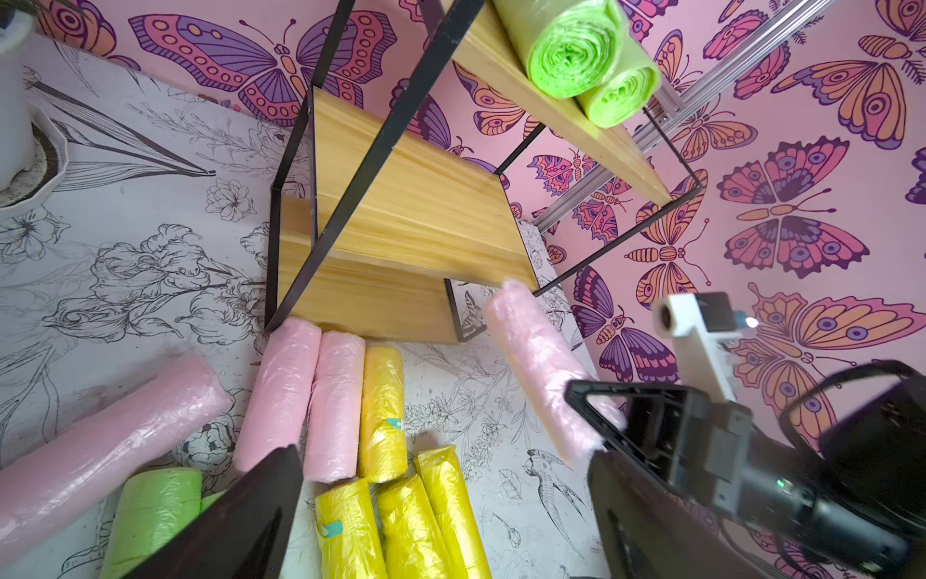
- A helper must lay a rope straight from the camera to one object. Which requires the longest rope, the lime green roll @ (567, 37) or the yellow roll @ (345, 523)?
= the yellow roll
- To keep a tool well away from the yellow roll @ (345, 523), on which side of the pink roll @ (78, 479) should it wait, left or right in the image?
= left
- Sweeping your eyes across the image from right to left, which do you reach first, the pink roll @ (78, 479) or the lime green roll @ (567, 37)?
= the lime green roll
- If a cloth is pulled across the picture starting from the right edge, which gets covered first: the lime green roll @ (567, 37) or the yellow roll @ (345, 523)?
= the lime green roll
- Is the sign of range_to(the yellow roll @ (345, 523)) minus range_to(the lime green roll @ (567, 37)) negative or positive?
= positive
